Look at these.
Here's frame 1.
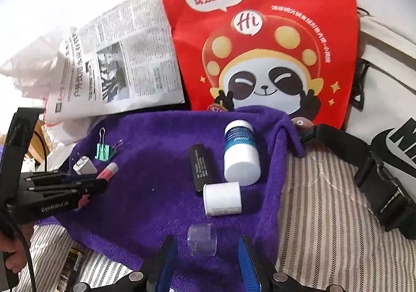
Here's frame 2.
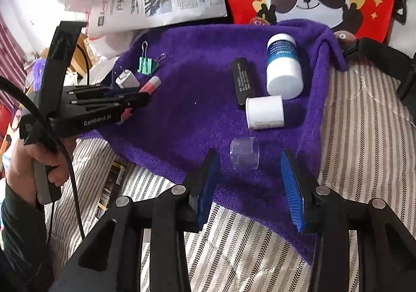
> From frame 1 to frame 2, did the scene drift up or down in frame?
up
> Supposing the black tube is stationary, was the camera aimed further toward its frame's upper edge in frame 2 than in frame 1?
no
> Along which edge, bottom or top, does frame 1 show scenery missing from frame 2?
top
